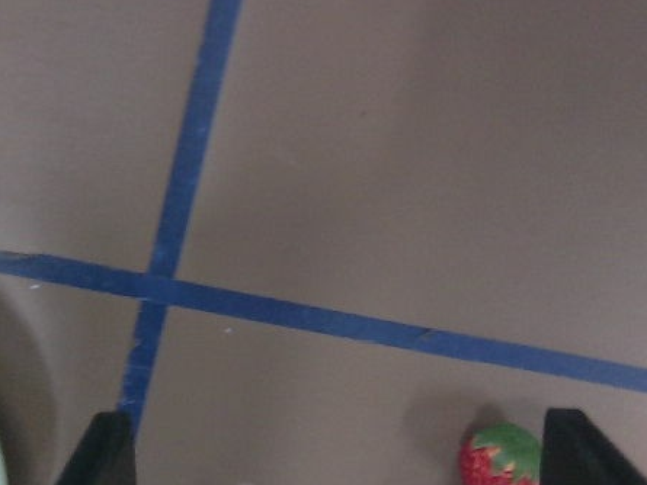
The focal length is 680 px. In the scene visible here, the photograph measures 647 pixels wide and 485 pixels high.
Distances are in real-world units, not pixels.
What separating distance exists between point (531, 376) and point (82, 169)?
18.3 centimetres

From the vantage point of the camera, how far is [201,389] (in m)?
0.248

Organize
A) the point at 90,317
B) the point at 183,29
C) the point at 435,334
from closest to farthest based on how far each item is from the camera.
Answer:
the point at 183,29 → the point at 90,317 → the point at 435,334

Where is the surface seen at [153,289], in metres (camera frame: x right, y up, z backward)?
(-0.060, -0.017, -0.235)

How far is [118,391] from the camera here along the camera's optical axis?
0.243m

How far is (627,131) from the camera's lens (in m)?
0.245

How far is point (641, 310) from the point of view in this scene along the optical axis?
266mm

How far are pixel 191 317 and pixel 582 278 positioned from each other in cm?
14.5

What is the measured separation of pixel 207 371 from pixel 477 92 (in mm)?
136

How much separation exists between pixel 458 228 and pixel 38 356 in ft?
0.511

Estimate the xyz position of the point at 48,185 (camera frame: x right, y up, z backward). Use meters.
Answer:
(-0.090, 0.019, -0.220)

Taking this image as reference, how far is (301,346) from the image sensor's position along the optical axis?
24.9 centimetres

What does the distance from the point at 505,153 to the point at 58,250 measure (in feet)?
0.514

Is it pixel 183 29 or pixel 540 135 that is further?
pixel 540 135

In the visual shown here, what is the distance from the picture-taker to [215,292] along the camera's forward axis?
0.238 metres

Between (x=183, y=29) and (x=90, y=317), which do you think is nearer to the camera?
(x=183, y=29)

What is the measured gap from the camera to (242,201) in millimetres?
231

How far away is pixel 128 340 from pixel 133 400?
0.024m

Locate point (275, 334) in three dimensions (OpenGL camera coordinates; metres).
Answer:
(-0.018, -0.034, -0.246)

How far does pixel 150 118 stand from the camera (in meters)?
0.219

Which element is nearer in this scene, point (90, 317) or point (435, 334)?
point (90, 317)

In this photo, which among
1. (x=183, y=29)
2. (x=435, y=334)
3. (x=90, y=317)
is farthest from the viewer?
(x=435, y=334)

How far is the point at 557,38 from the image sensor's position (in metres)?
0.232
